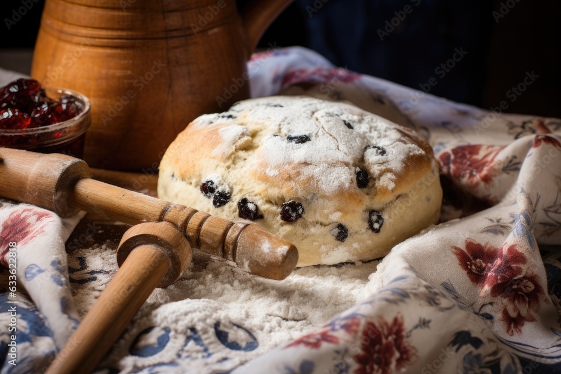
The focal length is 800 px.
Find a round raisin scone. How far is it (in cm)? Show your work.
Pixel: (308, 175)
Endpoints: (166, 152), (440, 197)
Size in pixels = √((440 − 166)² + (197 − 152)²) = 278 px
Physical size ≈ 12.5 cm
Distance = focal length × physical size ÷ size in pixels = 800 × 12.5 ÷ 278 = 36.0 cm
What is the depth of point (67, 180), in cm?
35.3
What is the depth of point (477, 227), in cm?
35.9
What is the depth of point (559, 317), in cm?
33.7
